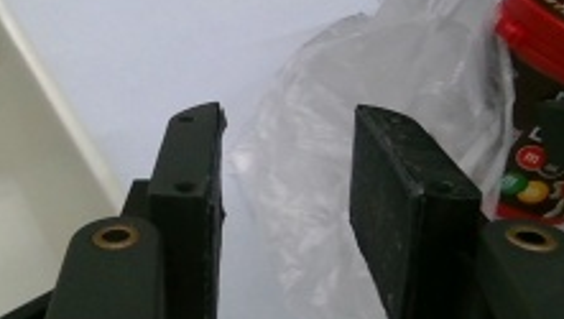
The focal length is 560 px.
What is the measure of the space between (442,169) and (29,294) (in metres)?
0.162

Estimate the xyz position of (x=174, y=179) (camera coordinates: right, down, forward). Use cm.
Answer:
(-1.5, 0.3, 7.8)

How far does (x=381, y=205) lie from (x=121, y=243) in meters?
0.043

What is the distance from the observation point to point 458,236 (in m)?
0.078

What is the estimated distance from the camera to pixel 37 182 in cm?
18.9

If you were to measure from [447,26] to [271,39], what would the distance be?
0.149 m

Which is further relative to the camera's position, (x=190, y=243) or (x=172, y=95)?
(x=172, y=95)

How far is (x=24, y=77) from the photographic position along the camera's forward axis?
167mm

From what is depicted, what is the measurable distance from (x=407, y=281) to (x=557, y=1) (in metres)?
0.146

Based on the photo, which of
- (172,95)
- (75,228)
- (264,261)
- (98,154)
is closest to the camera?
(98,154)

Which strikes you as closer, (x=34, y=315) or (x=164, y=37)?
(x=34, y=315)

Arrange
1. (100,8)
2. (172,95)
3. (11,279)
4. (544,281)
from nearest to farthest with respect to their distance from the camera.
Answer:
(544,281) → (11,279) → (172,95) → (100,8)

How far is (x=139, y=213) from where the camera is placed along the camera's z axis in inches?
3.24

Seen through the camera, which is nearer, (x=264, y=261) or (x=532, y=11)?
(x=532, y=11)

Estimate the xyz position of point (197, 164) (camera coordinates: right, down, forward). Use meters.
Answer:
(-0.013, 0.001, 0.082)

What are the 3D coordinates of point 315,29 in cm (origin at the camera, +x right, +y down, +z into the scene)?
(2.0, -8.1, 34.6)

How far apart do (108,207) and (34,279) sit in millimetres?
84

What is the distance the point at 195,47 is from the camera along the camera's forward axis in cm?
31.3

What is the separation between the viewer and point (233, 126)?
273 mm

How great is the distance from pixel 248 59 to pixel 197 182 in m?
0.243

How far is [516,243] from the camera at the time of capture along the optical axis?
7.2 cm

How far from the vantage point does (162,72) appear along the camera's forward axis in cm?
29.3

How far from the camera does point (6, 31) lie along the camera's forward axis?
17.1 centimetres
